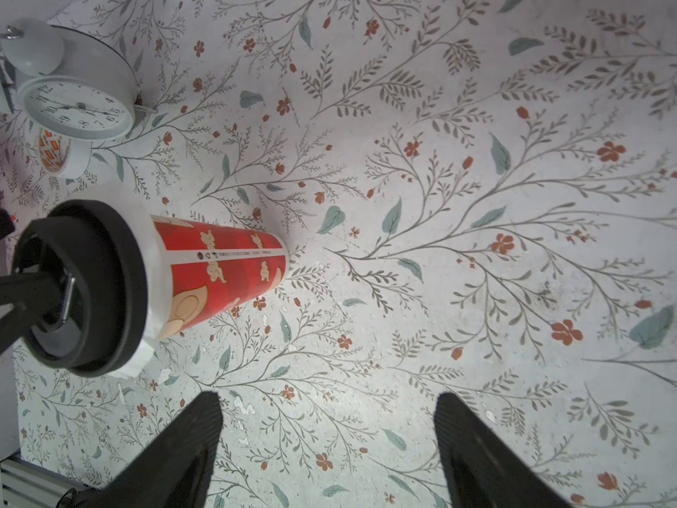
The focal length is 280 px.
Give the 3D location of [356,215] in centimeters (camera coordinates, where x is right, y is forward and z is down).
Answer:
(1.7, 27.9, -3.6)

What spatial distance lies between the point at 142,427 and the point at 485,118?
0.550 meters

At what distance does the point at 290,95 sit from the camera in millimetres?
297

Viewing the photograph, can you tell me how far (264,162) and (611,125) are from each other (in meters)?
0.298

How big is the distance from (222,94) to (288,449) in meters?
0.388

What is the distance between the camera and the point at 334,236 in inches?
11.29

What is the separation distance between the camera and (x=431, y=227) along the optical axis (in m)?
0.257

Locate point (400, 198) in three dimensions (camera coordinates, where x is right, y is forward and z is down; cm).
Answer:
(5.6, 26.4, -4.8)

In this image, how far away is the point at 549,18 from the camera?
22.1 centimetres

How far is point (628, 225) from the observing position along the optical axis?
0.700 ft

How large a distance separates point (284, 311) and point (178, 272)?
160 millimetres

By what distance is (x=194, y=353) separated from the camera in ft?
1.173

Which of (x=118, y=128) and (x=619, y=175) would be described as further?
(x=118, y=128)

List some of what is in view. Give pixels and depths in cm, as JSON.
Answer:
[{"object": "white alarm clock", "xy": [78, 105], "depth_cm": 31.6}, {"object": "black lid", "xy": [108, 285], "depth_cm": 13.4}]

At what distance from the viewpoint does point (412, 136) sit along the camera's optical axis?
0.848 feet

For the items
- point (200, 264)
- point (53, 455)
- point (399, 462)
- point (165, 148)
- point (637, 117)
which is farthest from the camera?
point (53, 455)

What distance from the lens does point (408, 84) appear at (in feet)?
0.845

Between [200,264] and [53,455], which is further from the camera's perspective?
[53,455]
